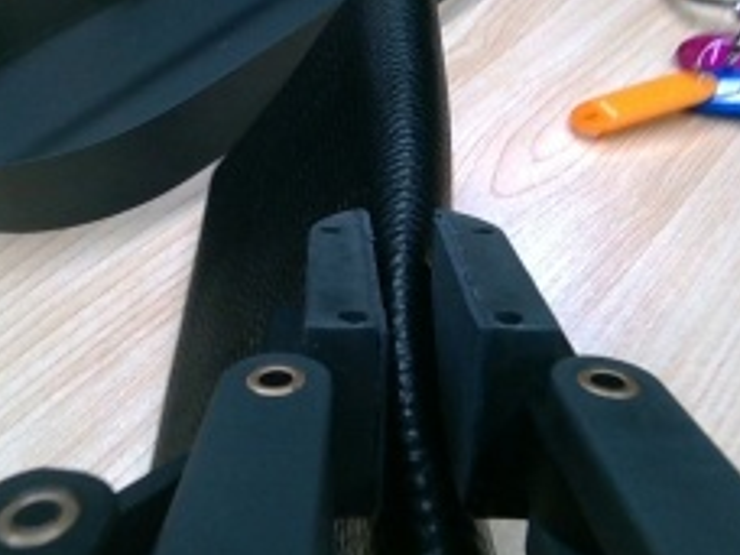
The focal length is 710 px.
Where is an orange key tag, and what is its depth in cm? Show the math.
Location: (663, 95)
Edge pixels: (571, 126), (715, 78)
Size in the image = sqrt((715 - 571)**2 + (126 - 78)**2) = 152 px
True size ~ 4.9 cm
Distance = focal length * true size / size in the image = 710 * 4.9 / 152 = 22.9 cm
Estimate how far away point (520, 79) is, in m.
0.264
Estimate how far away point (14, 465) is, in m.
0.185
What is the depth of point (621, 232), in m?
0.206
